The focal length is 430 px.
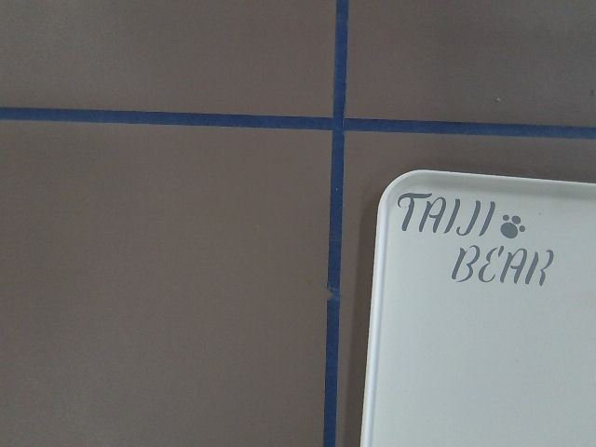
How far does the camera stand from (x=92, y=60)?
340mm

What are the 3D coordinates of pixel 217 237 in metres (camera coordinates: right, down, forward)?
(-0.064, 0.009, 0.344)

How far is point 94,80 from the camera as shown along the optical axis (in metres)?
0.341

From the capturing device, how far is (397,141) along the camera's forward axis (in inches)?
13.62

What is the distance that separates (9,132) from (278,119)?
0.213 m

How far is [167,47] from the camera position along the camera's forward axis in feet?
1.120

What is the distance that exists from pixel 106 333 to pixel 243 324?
0.109 metres

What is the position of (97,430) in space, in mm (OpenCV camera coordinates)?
(-161, 164, 345)

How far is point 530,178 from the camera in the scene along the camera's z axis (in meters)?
0.344

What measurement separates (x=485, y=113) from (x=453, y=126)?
0.091 ft

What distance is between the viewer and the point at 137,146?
0.342 metres

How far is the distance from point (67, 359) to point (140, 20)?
27.5 centimetres

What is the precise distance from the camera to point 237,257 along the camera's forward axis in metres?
0.345

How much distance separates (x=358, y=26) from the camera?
34.4 centimetres

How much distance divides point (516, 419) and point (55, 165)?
0.421 metres

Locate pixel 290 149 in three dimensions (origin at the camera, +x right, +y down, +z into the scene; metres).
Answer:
(-0.007, -0.061, 0.344)

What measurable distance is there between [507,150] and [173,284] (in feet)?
0.943

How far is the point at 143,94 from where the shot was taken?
342mm
